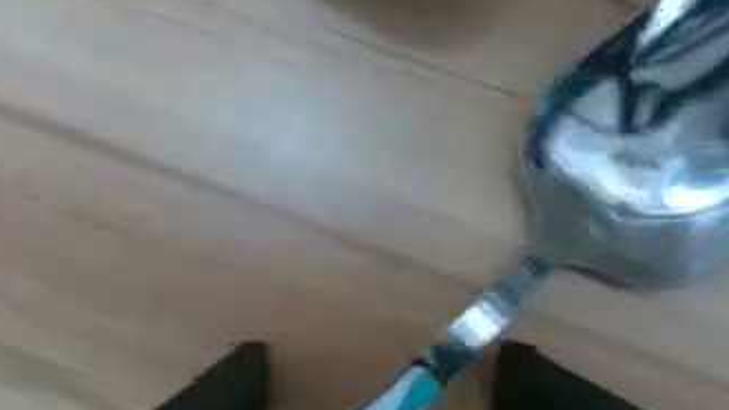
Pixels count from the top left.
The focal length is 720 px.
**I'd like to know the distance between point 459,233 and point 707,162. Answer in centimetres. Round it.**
~3 cm

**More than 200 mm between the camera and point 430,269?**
no

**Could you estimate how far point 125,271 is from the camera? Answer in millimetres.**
~107 mm

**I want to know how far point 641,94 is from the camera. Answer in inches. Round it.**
~4 in

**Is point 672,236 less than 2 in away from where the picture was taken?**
no

